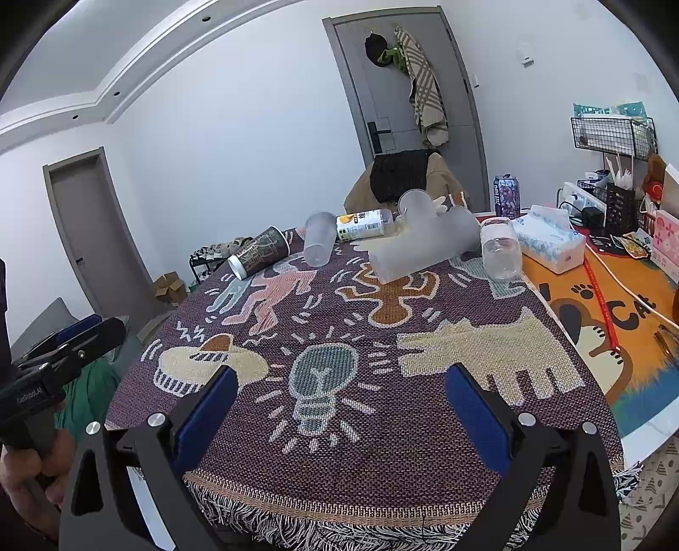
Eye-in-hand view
Would getting the cloth at x=425, y=96 to the purple can at x=505, y=186 involve moving it closer to the camera or farther from the camera?
Closer.

Tell me whether the cloth at x=425, y=96 needs to go down or up in the image to reach the purple can at x=505, y=186.
Down.

In the frame, is the frosted cup at x=321, y=224 to the right or to the left of the cloth at x=425, y=96?
Left.

